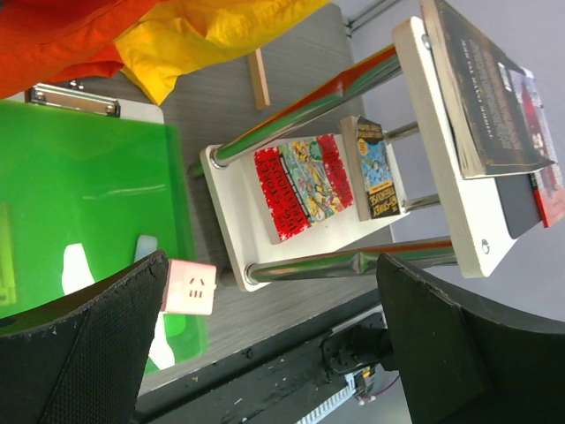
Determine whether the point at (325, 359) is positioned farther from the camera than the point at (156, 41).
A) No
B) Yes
B)
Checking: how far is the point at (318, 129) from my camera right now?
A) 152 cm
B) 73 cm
B)
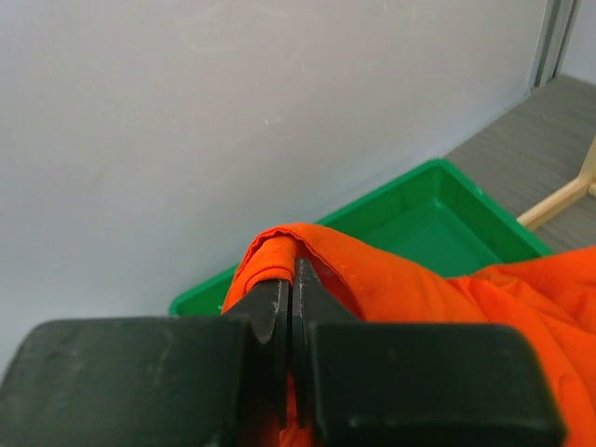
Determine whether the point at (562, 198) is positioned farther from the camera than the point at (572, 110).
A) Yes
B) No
B)
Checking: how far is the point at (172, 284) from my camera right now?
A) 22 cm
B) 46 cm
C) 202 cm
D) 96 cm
B)
